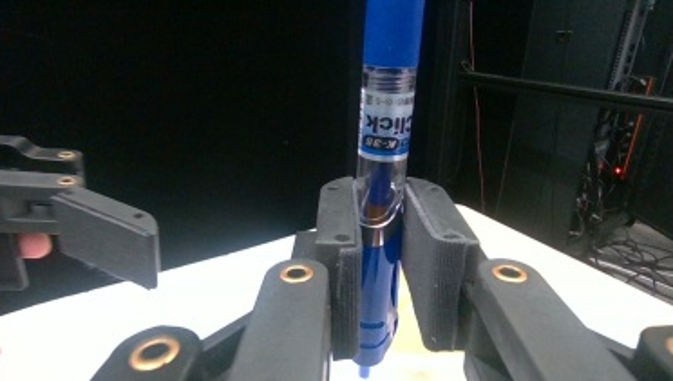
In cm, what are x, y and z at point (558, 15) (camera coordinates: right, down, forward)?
(72.7, -57.7, 127.5)

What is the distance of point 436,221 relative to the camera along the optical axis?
0.252 feet

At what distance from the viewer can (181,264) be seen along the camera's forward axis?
1060 mm

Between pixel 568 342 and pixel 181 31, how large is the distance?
103.5 cm

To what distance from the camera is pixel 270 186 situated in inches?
45.49

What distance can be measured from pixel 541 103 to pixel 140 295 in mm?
1316

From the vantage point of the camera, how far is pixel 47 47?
78.7 cm

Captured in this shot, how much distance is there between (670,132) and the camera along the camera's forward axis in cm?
159.8

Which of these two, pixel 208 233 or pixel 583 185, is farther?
pixel 583 185

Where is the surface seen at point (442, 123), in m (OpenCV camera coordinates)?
(0.360, -0.229, 1.338)

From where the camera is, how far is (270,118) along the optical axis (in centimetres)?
110.2

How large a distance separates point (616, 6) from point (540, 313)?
4.781ft

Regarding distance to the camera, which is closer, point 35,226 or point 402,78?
point 402,78

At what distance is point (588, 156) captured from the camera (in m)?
1.376

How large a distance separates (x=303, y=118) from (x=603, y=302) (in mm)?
909

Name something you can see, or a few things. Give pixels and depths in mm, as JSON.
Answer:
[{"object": "pen", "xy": [388, 123], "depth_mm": 74}]

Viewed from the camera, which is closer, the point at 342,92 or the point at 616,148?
the point at 342,92

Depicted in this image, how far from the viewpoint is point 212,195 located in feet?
3.490
